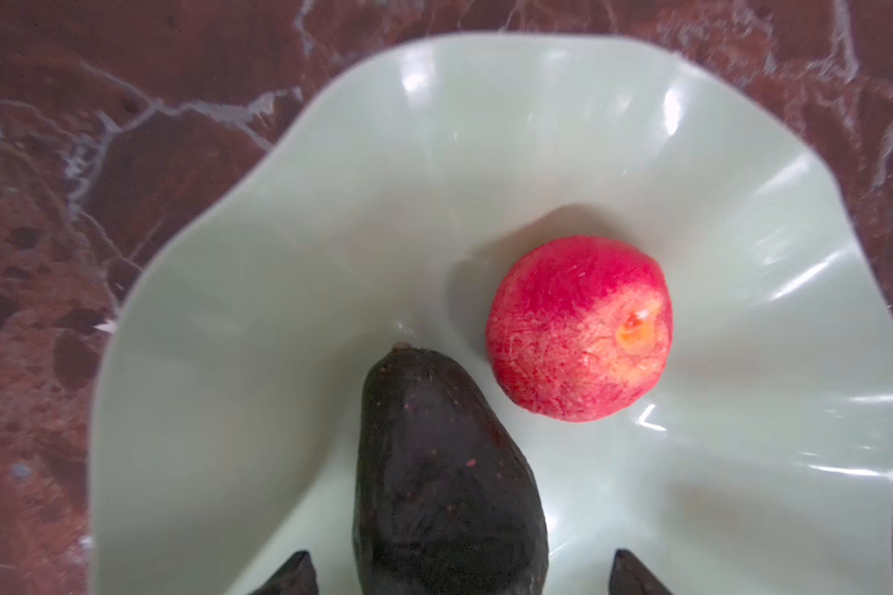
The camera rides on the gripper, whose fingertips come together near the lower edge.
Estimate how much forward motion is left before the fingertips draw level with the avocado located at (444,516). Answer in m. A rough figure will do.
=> 0.01 meters
